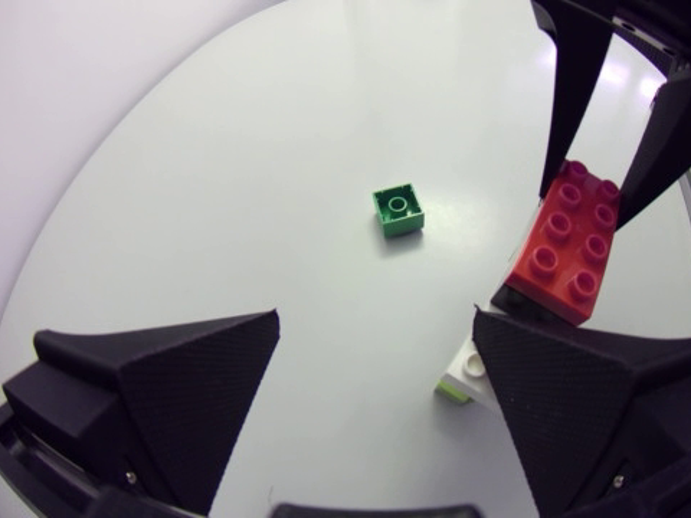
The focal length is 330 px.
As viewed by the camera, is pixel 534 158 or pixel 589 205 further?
pixel 534 158

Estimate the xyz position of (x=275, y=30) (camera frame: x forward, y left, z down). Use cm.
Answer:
(51.5, 14.7, -43.8)

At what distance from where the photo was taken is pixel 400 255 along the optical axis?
23.9 cm

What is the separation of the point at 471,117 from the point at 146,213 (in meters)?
0.371

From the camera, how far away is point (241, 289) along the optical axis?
251mm

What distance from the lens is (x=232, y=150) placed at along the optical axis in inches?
13.27

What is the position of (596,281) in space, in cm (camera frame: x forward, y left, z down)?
(8.0, -7.8, 0.9)

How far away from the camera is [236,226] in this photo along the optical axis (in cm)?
28.2

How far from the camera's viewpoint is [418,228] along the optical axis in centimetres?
24.2

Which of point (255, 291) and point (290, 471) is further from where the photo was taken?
point (255, 291)

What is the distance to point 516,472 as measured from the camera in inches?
5.98

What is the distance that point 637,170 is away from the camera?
0.090 metres

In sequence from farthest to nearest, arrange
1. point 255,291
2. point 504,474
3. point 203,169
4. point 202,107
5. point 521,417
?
point 202,107 > point 203,169 > point 255,291 > point 504,474 > point 521,417

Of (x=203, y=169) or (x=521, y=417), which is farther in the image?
(x=203, y=169)

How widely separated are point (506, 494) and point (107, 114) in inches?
29.44

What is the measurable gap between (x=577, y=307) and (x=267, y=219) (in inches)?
9.72

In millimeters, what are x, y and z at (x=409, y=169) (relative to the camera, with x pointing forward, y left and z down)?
(278, -56, -79)

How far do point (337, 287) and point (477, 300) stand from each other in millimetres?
100

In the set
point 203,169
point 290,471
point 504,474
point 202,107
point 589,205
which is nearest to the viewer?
point 589,205

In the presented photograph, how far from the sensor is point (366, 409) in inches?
7.59

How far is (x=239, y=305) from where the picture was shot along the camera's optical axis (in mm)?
244

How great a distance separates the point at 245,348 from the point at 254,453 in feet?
0.490

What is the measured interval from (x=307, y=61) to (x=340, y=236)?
31.7cm
